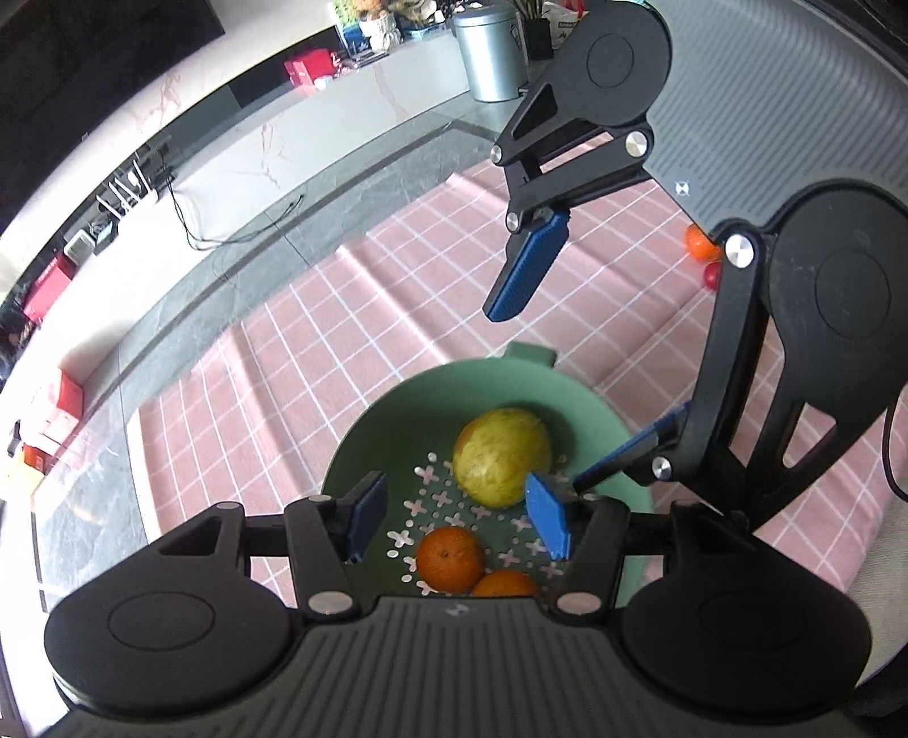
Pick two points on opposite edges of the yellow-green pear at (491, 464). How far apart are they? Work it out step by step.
Real size ≈ 7.1 cm
Opposite edges: (465, 493), (537, 416)
Apparent size = √((537 − 465)² + (493 − 416)²) = 105 px
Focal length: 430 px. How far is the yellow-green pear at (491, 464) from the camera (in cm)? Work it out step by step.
Depth = focal length × real size / apparent size = 430 × 7.1 / 105 = 29.1 cm
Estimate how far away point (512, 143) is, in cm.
13.7
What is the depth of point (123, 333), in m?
1.26
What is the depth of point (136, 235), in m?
1.10
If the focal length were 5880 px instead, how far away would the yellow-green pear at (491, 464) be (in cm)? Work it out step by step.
Depth = focal length × real size / apparent size = 5880 × 7.1 / 105 = 397.6 cm
